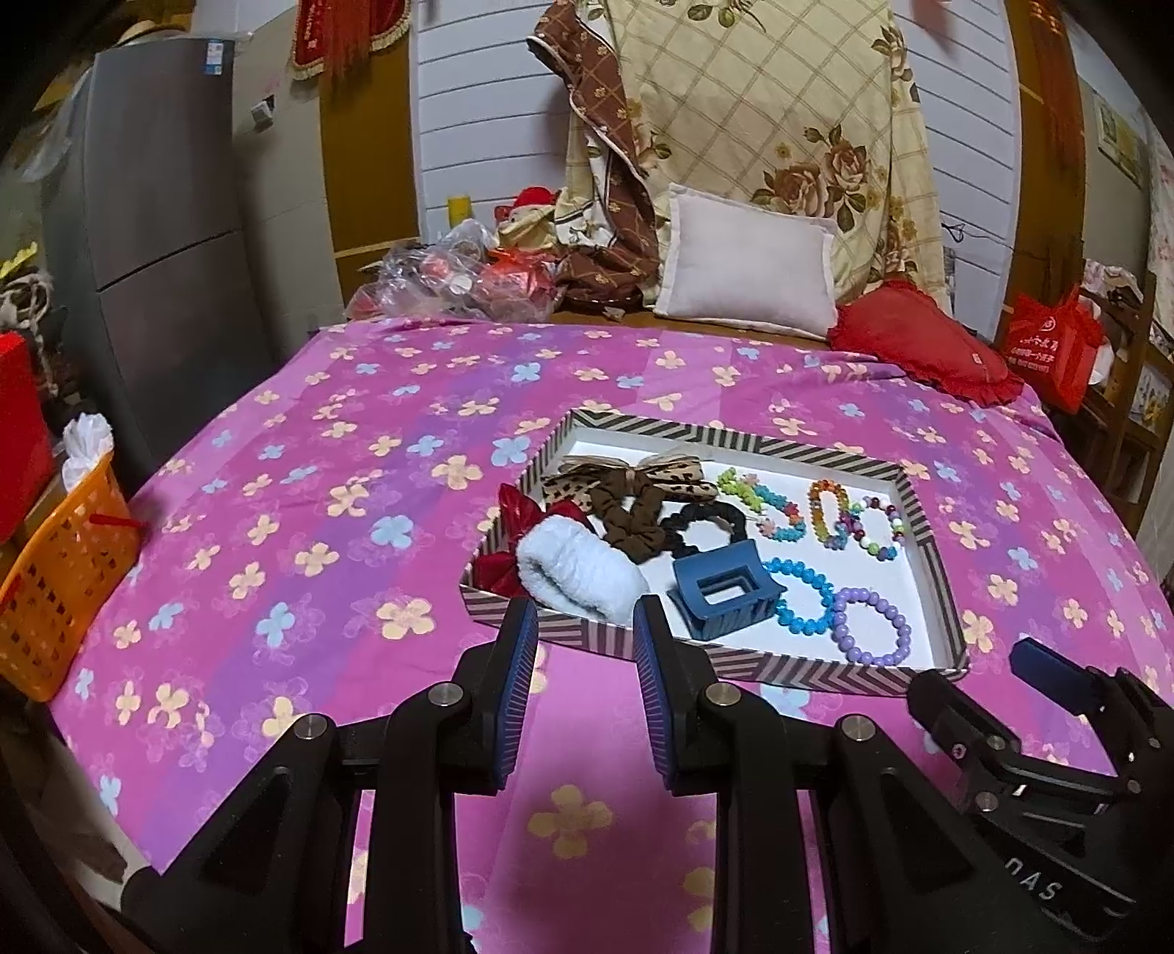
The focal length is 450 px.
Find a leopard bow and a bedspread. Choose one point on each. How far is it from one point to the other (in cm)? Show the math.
Leopard bow: at (679, 475), depth ≈ 36.3 cm
Bedspread: at (320, 521), depth ≈ 36.1 cm
Difference in the image plane ≈ 32.1 cm
Depth difference = 36.3 - 36.1 = 0.2 cm
Straight-line distance = sqrt(difference in the image plane^2 + depth difference^2) = sqrt(32.1^2 + 0.2^2) = 32.1 cm
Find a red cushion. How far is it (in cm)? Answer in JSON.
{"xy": [899, 326], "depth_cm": 67.6}
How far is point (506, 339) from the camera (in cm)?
70.3
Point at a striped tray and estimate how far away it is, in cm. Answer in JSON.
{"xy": [486, 607], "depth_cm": 26.3}
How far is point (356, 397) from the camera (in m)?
0.554
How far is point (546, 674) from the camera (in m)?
0.254
